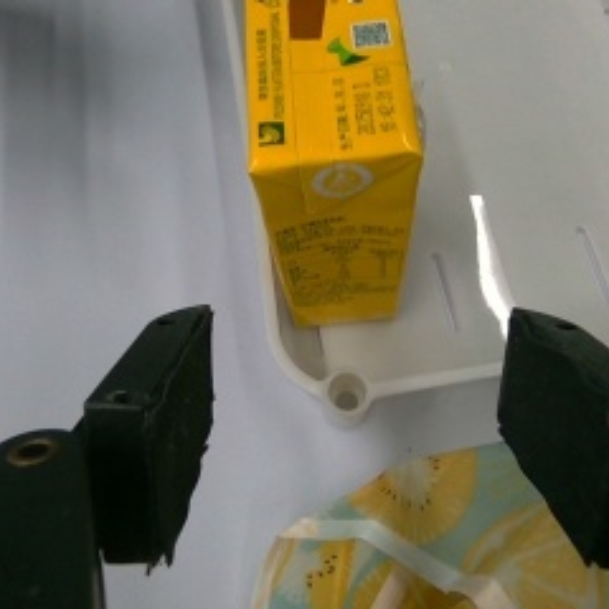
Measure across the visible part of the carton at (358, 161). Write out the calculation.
Actual size ≈ 4.0 cm
Edge pixels: (250, 164), (422, 160)
Size in the image = √((422 − 250)² + (164 − 160)²) = 172 px
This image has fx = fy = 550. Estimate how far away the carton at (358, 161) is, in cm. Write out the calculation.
Depth = focal length × actual size ÷ size in the image = 550 × 4.0 ÷ 172 = 12.8 cm
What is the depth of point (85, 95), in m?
0.284
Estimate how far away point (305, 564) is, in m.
0.186
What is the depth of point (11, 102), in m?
0.285
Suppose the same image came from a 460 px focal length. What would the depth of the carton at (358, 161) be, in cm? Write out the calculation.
Depth = focal length × actual size ÷ size in the image = 460 × 4.0 ÷ 172 = 10.7 cm
